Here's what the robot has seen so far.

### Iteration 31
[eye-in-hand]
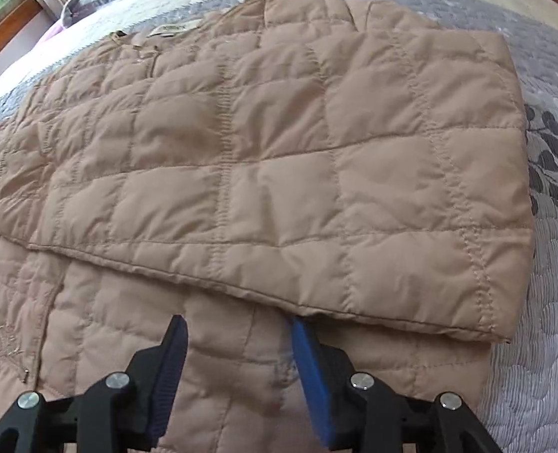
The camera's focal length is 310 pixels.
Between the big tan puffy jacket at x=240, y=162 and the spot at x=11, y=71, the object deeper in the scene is the spot at x=11, y=71.

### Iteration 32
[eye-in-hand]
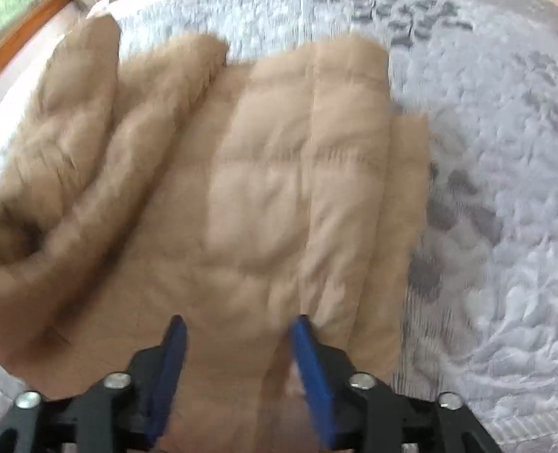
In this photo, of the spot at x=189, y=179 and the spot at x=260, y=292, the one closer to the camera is the spot at x=260, y=292.
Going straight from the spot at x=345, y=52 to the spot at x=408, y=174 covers 9 cm.
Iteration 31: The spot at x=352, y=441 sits 6 cm from the camera.
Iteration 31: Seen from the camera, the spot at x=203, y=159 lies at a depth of 15 cm.
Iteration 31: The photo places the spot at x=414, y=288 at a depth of 10 cm.
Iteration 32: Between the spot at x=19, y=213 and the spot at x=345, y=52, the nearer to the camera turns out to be the spot at x=19, y=213.
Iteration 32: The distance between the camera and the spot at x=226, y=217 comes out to 15 cm.
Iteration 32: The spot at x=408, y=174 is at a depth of 15 cm.
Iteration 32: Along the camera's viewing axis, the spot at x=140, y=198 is 16 cm out.
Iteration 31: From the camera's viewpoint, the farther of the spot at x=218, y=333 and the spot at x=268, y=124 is the spot at x=268, y=124.
